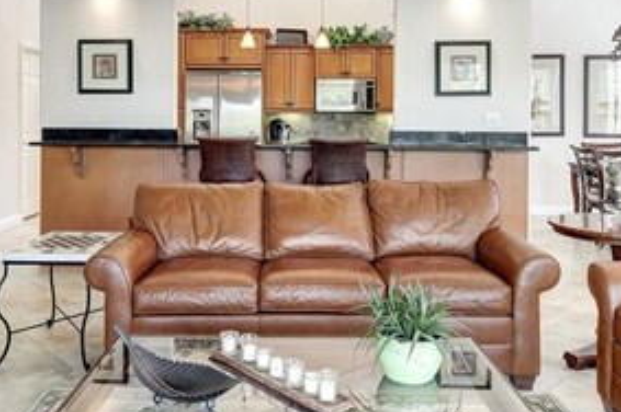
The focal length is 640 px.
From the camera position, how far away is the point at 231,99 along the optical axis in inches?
328

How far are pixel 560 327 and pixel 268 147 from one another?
8.92 feet

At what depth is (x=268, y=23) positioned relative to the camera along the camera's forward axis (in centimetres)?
863

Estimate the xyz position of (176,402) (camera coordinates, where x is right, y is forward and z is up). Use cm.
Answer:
(-39, 194, -56)

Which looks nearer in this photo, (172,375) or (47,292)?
(172,375)

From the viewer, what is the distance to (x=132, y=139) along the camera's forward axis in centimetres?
602

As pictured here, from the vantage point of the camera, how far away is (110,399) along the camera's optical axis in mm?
1969

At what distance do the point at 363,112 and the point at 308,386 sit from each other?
6.88m

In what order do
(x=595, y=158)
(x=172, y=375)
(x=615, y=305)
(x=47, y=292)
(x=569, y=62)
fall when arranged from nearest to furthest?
(x=172, y=375), (x=615, y=305), (x=47, y=292), (x=595, y=158), (x=569, y=62)

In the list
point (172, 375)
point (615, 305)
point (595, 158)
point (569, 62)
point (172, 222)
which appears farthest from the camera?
point (569, 62)

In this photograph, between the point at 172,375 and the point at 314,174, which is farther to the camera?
the point at 314,174

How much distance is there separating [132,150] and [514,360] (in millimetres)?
3772

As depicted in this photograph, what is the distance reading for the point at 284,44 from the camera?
27.5ft

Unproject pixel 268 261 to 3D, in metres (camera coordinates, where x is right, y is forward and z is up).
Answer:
(-0.23, 3.52, -0.28)

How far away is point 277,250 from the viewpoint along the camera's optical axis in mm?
3591

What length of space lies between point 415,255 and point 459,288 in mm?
500

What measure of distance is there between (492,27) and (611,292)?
3887mm

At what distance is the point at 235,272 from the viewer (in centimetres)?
323

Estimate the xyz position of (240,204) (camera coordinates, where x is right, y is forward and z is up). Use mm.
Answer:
(-402, 3658, 22)

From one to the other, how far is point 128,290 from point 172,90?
3.44 m

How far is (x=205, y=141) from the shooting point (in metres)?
5.19

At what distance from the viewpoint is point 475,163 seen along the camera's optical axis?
19.0 feet

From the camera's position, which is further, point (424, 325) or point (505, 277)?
point (505, 277)
